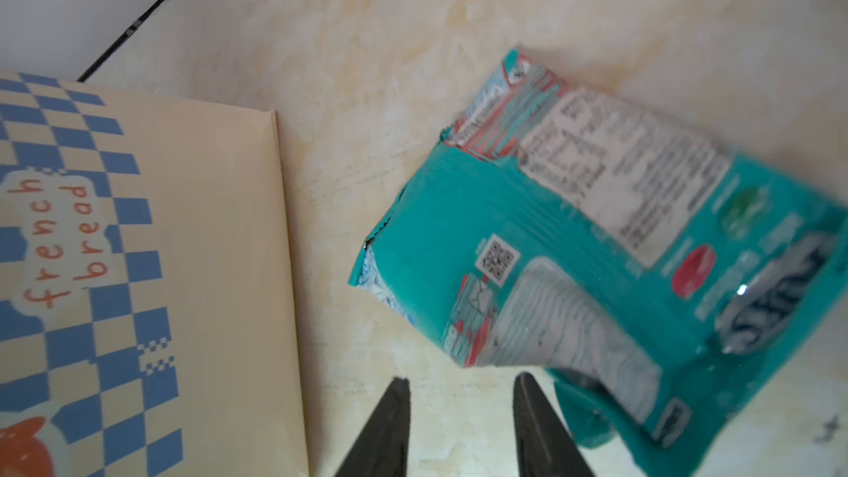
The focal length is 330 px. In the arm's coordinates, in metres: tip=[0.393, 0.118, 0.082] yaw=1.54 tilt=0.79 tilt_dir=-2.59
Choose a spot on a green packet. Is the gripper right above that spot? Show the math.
Green packet: at (584, 244)
Going straight down, the gripper lands at: (496, 374)
Gap right in the image: about 0.031 m
Gap up in the image: about 0.042 m
Image right, in the arm's axes = (cos(yaw), sin(yaw)) = (cos(1.54), sin(1.54)) = (0.031, 1.000)
Image up, in the arm's axes = (-sin(yaw), cos(yaw)) = (-1.000, 0.031)
Move = gap right * image right + gap up * image up = 0.031 * (0.031, 1.000) + 0.042 * (-1.000, 0.031) = (-0.041, 0.032) m
New position = tip + move = (0.393, 0.118) + (-0.041, 0.032) = (0.352, 0.150) m
Distance to move = sqrt((-0.041)^2 + 0.032^2) = 0.052 m
Lined up (within 0.02 m)? 0.052 >= 0.02, so no
